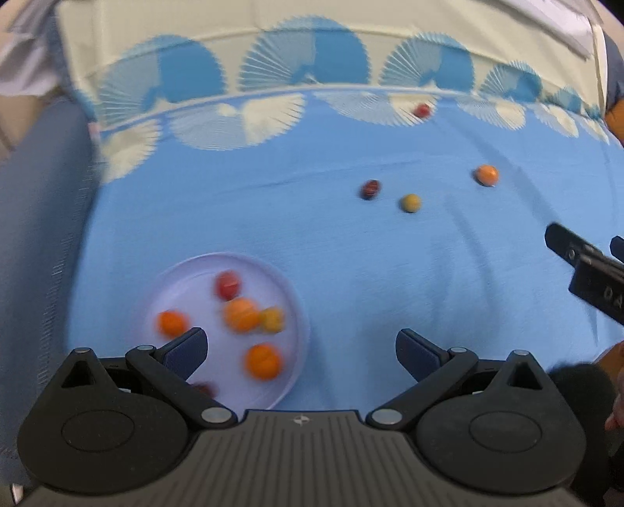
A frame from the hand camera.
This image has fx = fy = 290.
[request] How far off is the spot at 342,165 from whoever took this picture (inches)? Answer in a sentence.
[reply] Looking through the camera, the spot at 342,165 is about 17.1 in away.
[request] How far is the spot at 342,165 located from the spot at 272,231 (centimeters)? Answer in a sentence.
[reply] The segment joining the spot at 342,165 and the spot at 272,231 has a length of 16.1 cm.
